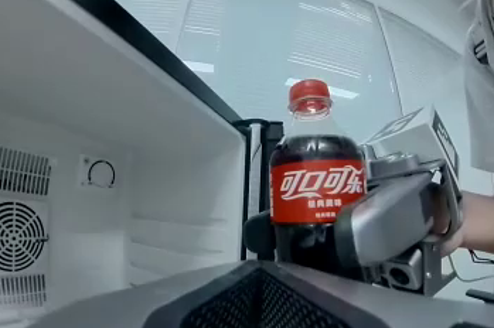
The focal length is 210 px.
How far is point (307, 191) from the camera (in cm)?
10.5
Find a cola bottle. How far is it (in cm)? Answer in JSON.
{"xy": [317, 164], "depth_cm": 10.6}
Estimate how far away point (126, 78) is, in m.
0.132
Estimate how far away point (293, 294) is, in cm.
8.0
